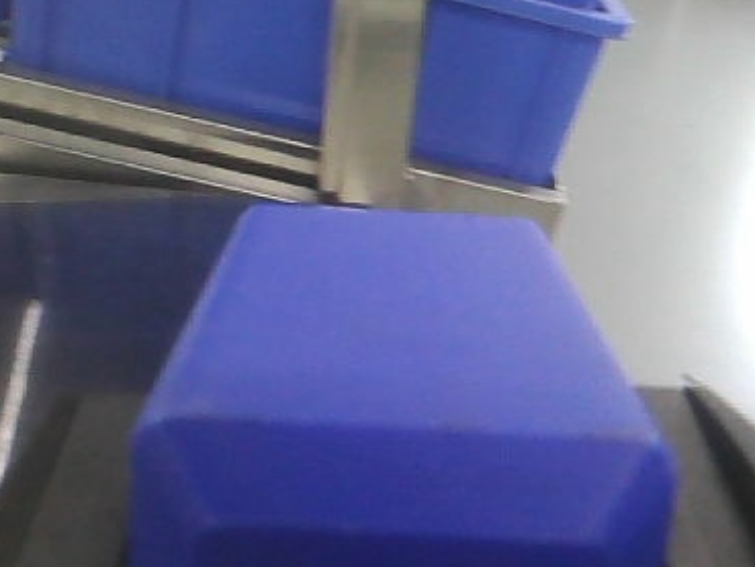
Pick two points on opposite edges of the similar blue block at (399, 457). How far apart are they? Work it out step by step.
True size: about 3.9 cm
Endpoints: (134, 457), (670, 457)
Size in the image = 670 - 134 = 536 px
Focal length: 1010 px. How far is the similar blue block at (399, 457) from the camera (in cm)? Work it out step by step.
Depth = focal length * true size / size in the image = 1010 * 3.9 / 536 = 7.3 cm
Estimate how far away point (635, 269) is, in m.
2.238
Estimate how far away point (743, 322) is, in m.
2.070
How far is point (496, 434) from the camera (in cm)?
7.4
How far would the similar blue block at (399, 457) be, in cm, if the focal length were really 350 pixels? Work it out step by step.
Depth = focal length * true size / size in the image = 350 * 3.9 / 536 = 2.5 cm
